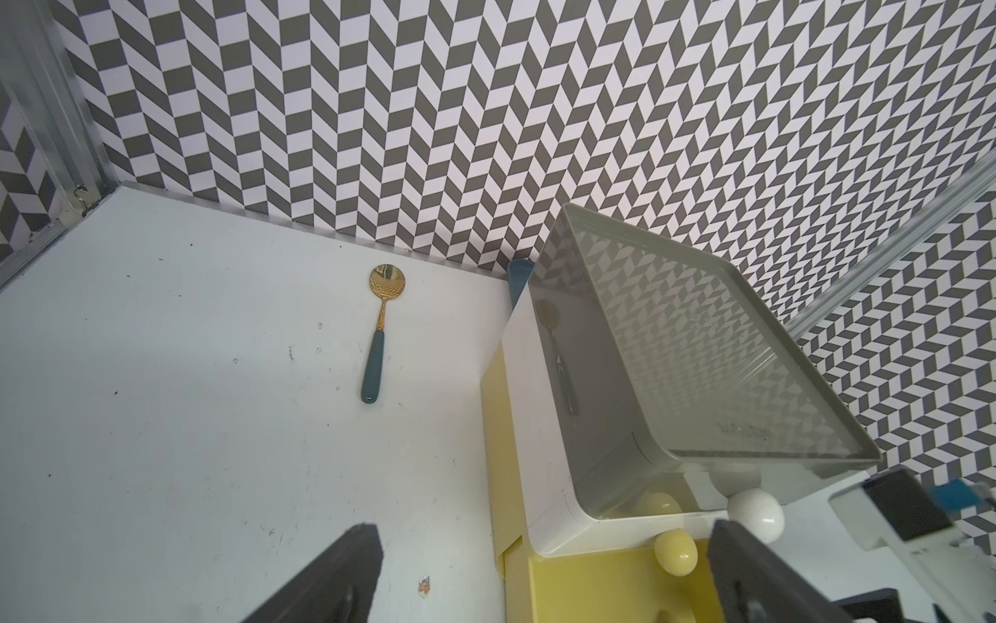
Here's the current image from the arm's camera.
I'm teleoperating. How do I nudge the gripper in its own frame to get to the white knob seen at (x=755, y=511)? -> 13.0 cm right, 8.8 cm down, 7.4 cm forward.
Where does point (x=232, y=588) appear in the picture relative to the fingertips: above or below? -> Below.
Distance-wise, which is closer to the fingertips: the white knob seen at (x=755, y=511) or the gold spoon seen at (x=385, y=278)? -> The white knob.
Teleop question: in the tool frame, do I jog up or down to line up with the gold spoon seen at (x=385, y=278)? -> Down.
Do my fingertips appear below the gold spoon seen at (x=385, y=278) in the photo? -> Yes.
